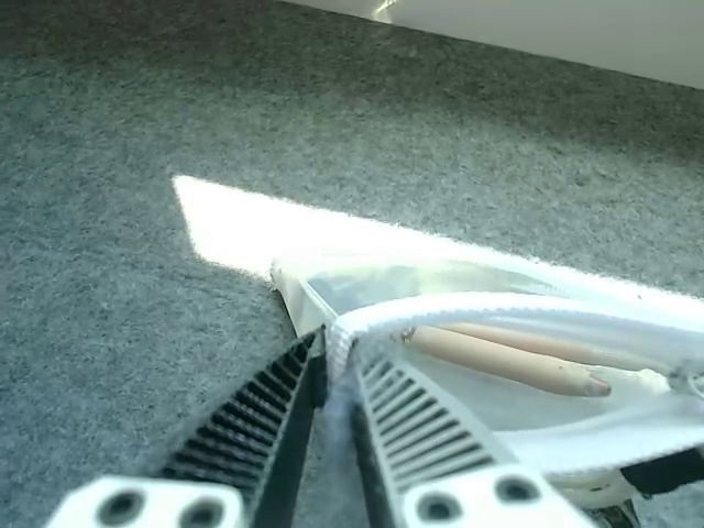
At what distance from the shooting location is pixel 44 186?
343 mm

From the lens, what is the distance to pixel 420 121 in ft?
1.301

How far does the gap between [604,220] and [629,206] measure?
0.027 meters

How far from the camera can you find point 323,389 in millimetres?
127

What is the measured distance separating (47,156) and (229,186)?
0.132m

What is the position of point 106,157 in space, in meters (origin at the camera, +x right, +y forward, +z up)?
(-0.176, 0.359, 0.076)

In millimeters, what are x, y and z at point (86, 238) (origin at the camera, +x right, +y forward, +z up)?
(-171, 324, 16)

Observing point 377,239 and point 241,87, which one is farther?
point 241,87

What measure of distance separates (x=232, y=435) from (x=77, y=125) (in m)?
0.358

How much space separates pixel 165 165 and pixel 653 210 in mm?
356

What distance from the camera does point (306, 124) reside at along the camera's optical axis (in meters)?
0.387

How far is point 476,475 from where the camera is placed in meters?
0.080

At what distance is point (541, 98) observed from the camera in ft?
1.374

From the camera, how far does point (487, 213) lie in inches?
13.93

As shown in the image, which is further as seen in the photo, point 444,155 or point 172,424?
point 444,155

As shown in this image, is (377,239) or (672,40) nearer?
(377,239)

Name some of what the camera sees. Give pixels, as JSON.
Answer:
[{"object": "wooden pencil", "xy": [507, 358]}]

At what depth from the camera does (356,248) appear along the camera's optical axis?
0.332m
